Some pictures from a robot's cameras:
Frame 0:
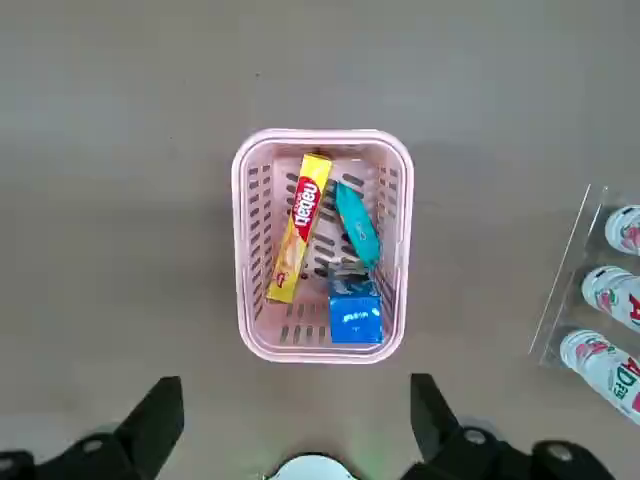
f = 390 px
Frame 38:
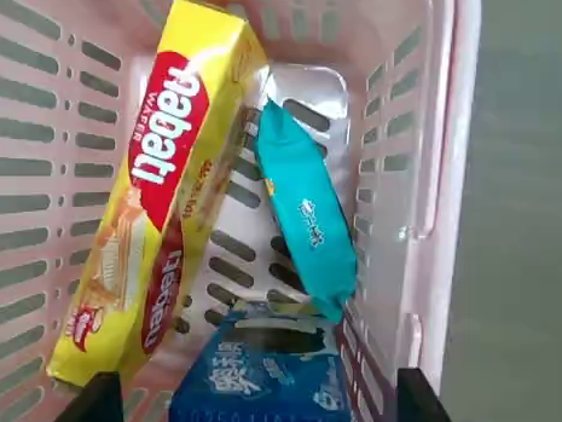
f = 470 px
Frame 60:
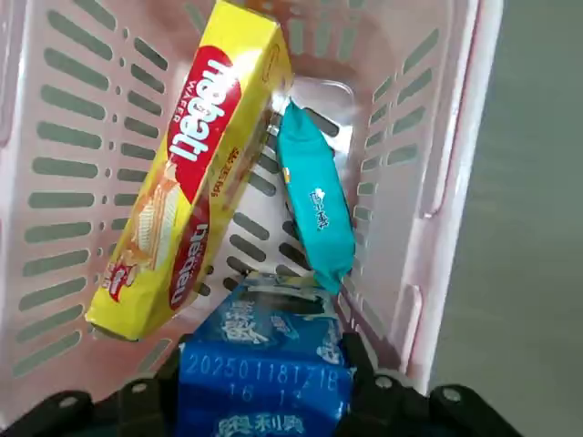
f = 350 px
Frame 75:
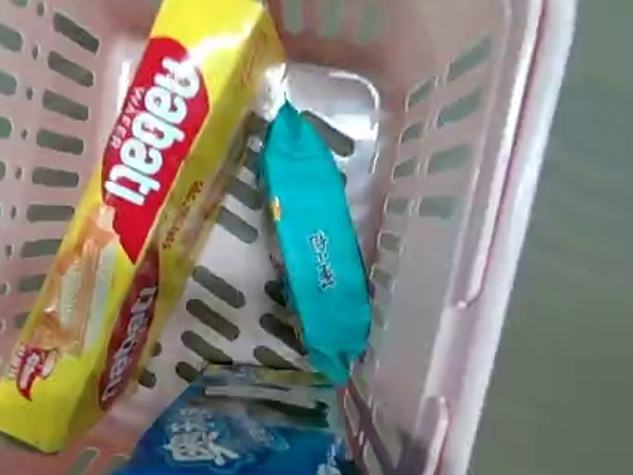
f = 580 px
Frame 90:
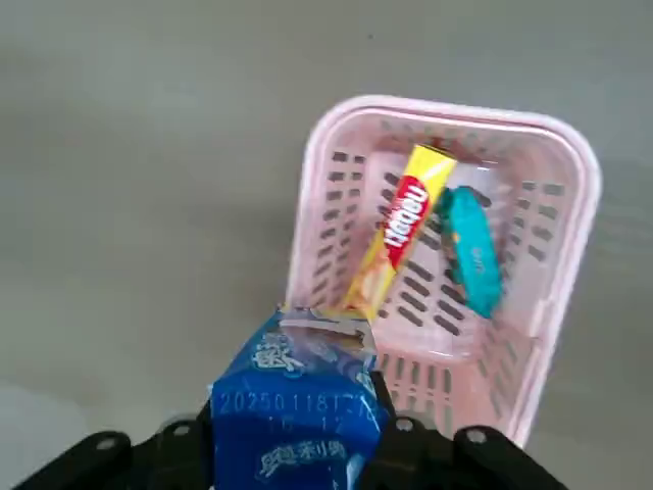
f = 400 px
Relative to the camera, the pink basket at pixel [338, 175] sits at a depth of 33 cm.
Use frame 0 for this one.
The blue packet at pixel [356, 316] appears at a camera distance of 43 cm.
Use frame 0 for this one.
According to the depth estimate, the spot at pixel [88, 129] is 56 cm from the camera.
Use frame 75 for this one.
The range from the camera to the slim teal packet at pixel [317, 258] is 27 cm.
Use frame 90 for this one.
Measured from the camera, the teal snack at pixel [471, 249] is 38 cm away.
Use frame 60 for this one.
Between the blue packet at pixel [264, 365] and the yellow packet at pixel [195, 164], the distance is 12 cm.
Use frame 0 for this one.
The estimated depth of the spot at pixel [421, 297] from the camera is 61 cm.
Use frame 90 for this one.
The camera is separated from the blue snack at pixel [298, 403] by 12 cm.
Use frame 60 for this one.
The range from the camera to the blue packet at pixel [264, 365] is 11 cm.
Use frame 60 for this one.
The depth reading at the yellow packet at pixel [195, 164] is 19 cm.
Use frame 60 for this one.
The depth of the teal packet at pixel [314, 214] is 24 cm.
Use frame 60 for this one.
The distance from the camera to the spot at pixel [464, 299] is 29 cm.
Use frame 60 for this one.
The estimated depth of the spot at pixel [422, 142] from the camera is 15 cm.
